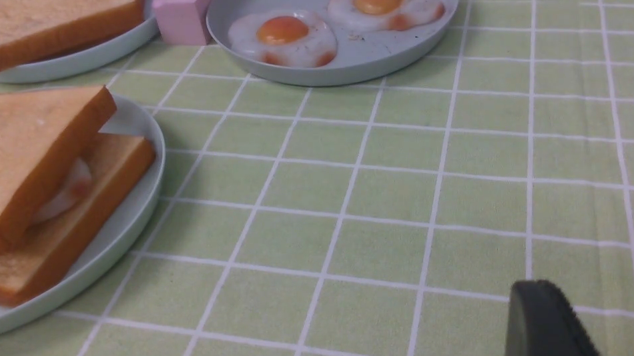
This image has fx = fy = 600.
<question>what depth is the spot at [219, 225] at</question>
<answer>About 33.2cm.</answer>
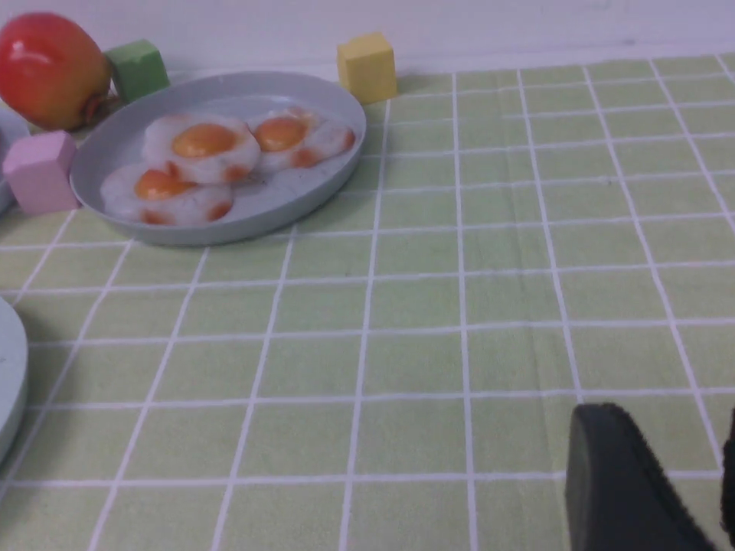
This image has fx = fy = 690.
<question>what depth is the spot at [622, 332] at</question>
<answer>About 32.2cm.</answer>
